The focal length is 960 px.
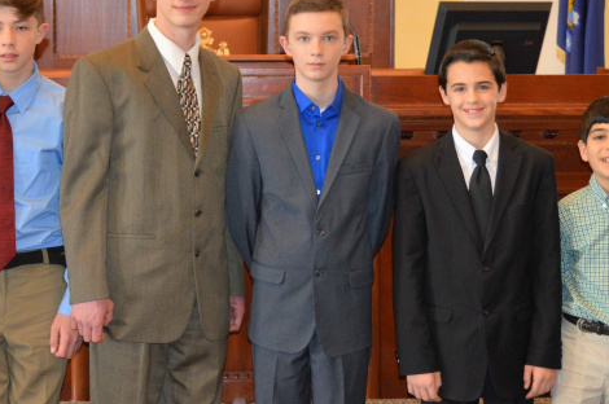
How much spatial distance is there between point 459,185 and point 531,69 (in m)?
1.73

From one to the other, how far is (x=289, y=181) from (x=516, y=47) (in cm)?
190

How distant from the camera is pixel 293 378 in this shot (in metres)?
2.50

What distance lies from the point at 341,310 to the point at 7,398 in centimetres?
88

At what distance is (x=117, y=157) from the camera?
2.34 meters

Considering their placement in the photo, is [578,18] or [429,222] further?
[578,18]

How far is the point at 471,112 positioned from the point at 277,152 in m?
0.51

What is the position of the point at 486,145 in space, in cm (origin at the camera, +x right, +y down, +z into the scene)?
(47, -15, 257)

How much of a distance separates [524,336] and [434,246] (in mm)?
321

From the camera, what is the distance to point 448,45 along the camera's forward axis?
384cm

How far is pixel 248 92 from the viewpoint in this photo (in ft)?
11.7

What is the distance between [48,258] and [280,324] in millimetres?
613

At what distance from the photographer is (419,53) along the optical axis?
6.11 m

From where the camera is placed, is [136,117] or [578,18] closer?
[136,117]

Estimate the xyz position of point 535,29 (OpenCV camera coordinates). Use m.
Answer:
(0.93, -0.70, 3.99)

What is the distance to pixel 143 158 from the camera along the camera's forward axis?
2327 millimetres

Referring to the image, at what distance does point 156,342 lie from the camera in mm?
2367

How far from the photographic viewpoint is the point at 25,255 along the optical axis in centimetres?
242

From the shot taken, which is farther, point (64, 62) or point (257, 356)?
point (64, 62)

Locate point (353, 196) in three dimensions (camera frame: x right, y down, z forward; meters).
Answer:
(0.12, -0.02, 2.44)

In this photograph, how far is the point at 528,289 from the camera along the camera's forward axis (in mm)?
2585
